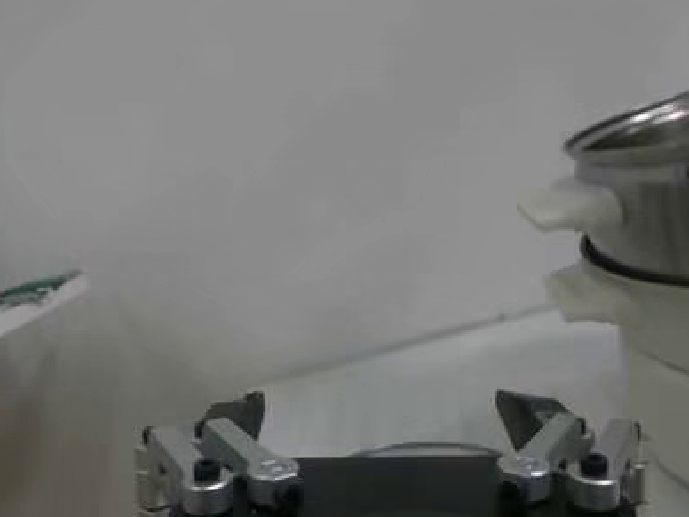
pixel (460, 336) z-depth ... 27.5 inches
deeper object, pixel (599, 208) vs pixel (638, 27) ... pixel (638, 27)
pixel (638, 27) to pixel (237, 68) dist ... 17.3 inches
